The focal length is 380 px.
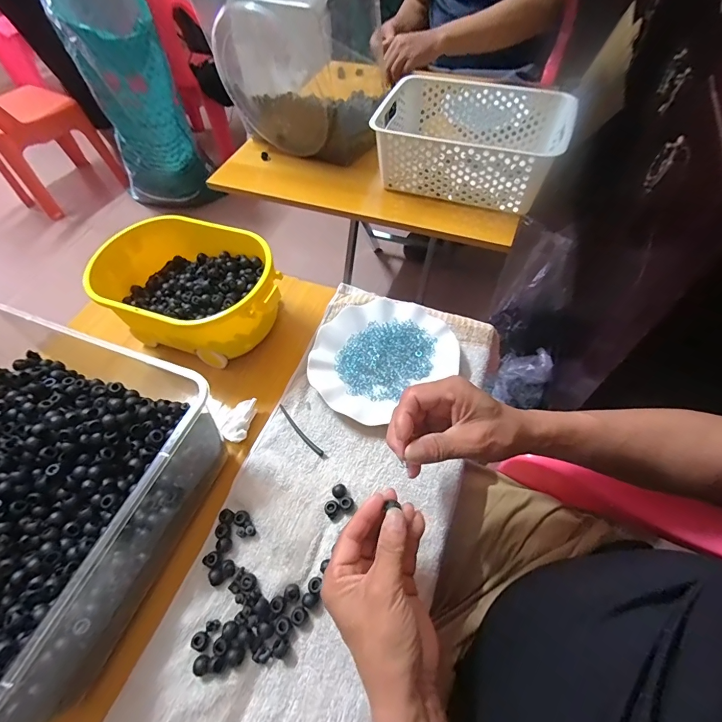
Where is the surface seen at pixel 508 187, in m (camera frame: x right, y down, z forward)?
(0.238, -0.280, 0.627)

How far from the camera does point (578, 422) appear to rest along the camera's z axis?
34.7 centimetres

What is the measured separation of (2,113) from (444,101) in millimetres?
1488

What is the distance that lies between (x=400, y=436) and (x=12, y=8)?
1785 millimetres

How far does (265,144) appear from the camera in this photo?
0.814m

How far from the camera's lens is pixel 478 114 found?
29.31 inches

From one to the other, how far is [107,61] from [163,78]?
0.462 feet

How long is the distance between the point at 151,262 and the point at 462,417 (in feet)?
1.645

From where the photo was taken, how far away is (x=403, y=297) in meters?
1.386

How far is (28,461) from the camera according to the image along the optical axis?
384 mm

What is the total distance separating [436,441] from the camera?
1.059 ft

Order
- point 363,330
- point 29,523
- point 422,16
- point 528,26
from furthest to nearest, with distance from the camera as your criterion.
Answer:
point 422,16
point 528,26
point 363,330
point 29,523

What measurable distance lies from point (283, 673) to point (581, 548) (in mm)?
333

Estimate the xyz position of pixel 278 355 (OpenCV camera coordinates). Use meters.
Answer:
(-0.118, -0.007, 0.547)

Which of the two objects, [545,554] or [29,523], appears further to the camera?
[545,554]

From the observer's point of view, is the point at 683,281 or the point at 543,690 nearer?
the point at 543,690

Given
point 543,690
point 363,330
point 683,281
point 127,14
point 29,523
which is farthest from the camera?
point 127,14

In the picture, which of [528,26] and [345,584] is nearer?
[345,584]

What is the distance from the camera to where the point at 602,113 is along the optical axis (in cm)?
128.4

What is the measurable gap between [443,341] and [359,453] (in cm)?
18.4

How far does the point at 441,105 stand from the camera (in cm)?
74.6

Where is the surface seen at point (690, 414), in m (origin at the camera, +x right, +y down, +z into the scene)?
(0.315, 0.052, 0.365)

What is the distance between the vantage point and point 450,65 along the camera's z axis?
3.260 ft
